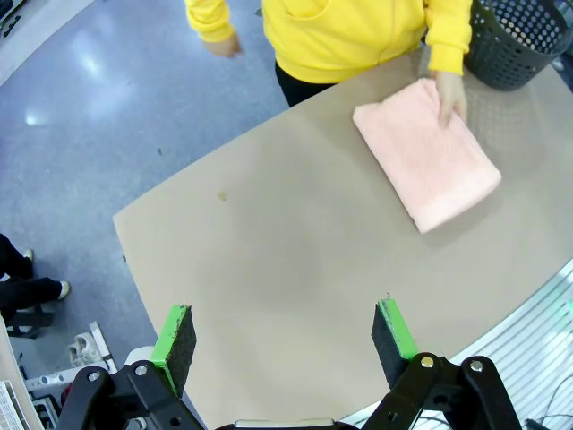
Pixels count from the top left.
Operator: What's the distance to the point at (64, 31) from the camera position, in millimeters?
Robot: Roughly 2126 mm from the viewpoint.
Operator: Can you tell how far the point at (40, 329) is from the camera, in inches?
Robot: I'd estimate 64.2 in.
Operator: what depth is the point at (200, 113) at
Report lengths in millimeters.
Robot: 1708 mm or so.
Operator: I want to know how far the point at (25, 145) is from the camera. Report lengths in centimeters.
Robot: Roughly 190.3 cm.
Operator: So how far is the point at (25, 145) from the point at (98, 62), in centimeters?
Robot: ~86.6 cm
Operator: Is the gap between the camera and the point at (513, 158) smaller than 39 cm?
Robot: no
